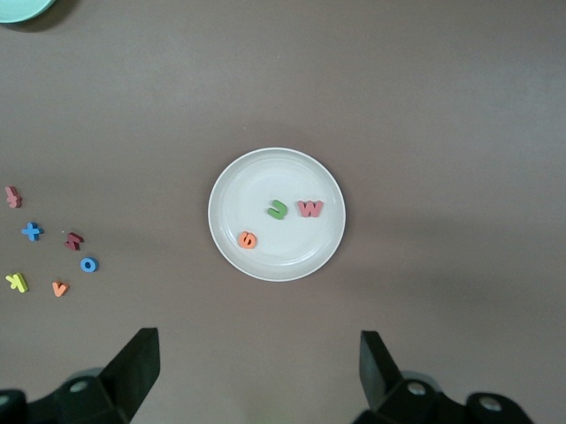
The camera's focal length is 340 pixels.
Measured from the camera, the beige plate at [232, 185] is 19.8 in away.
From the viewpoint of this photo, the spot at pixel [97, 195] is 20.9 in away.
The vector from the spot at pixel [97, 195] to the beige plate at [232, 185] has a length of 8.6 in.
Going straight from the spot at pixel [227, 61] to the spot at pixel [315, 247] covers 11.6 in.
The distance from the camera to the spot at pixel [126, 143] is 20.1 in.
The estimated depth of the spot at pixel [315, 247] from the camera is 20.4 in.
Of the spot at pixel [227, 61] and the spot at pixel [436, 363], the one farther from the camera is the spot at pixel [436, 363].
Looking through the camera, the spot at pixel [144, 320] is about 22.8 in away.
